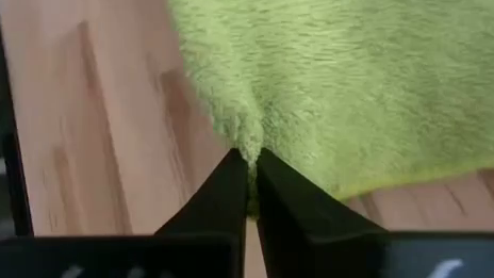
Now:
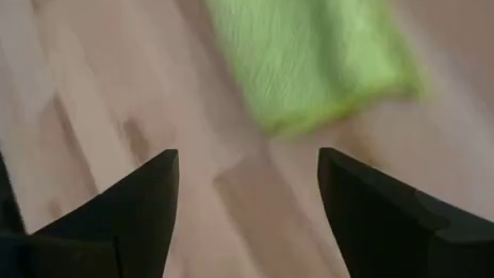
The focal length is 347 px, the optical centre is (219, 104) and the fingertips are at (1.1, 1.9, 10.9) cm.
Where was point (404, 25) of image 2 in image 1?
out of view
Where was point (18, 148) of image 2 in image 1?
[29, 71]
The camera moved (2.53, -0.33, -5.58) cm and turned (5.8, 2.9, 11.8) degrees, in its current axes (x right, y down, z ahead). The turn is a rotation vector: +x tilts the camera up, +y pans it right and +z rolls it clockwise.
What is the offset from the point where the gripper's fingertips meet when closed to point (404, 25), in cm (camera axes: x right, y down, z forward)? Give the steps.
Same point in image 1: out of view, so can't triangulate
Estimated depth ≈ 15.9 cm
Right of the camera = (x − centre x) × depth / focal length = (404 − 219) × 15.9 / 347 = 8.5 cm
Down from the camera = (y − centre y) × depth / focal length = (25 − 104) × 15.9 / 347 = -3.6 cm
From the fingertips = (right, down, depth) − fingertips = (8.5, -3.6, 15.9) − (1.1, 1.9, 10.9) = (7.4, -5.5, 5.0) cm
Between the fingers? no
